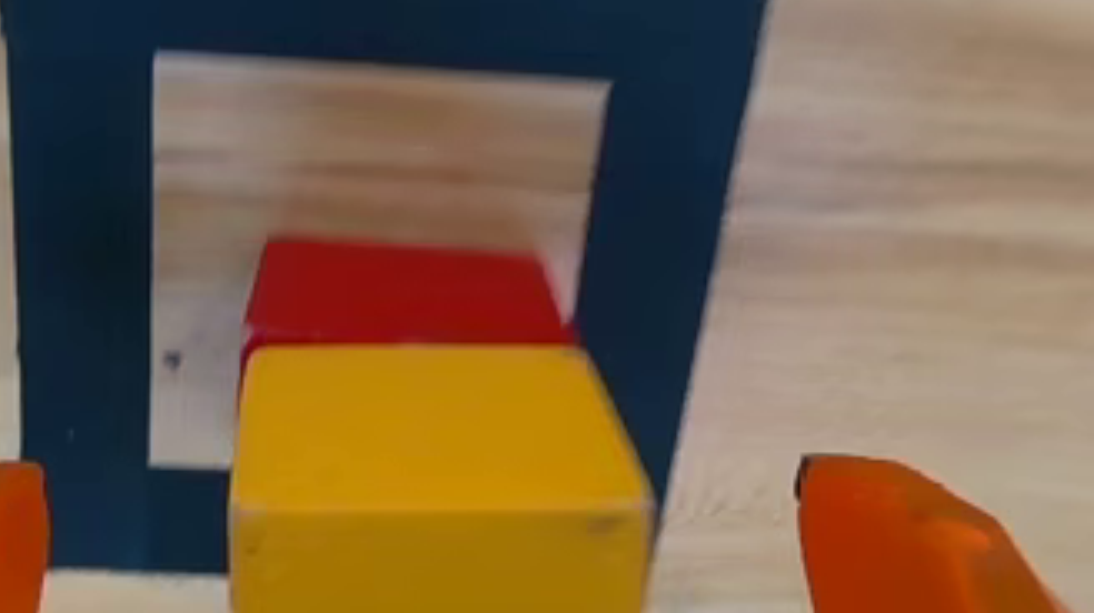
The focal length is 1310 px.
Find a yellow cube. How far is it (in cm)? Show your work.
Location: (438, 571)
Edges: (231, 588), (645, 588)
Size in pixels = 645 - 231 = 414 px
True size ≈ 3.7 cm
Depth = focal length · true size / size in pixels = 1310 · 3.7 / 414 = 11.7 cm
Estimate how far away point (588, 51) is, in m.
0.178
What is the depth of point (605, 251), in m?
0.190
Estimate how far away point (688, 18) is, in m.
0.176
